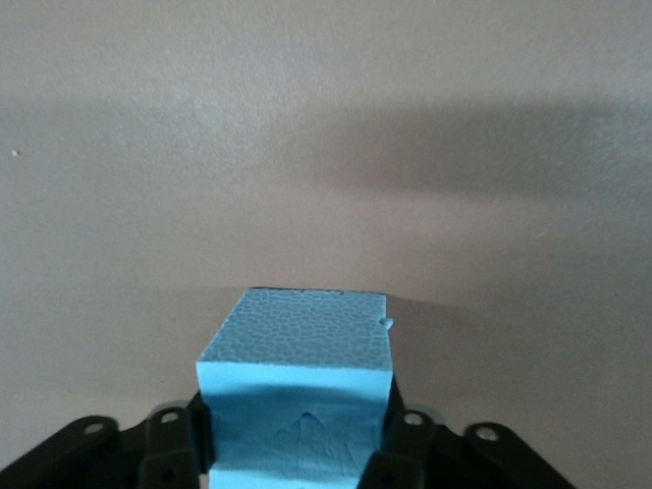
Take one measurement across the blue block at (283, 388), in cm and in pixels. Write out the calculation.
True size ≈ 5.7 cm
Endpoints: (200, 388), (389, 388)
Size in the image = 389 - 200 = 189 px
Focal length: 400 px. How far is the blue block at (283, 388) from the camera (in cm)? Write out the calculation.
Depth = focal length * true size / size in the image = 400 * 5.7 / 189 = 12.1 cm
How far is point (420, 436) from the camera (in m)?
0.107
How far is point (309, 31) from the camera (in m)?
0.137
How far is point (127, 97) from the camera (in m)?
0.152
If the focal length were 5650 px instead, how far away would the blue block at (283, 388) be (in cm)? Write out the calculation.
Depth = focal length * true size / size in the image = 5650 * 5.7 / 189 = 170.4 cm
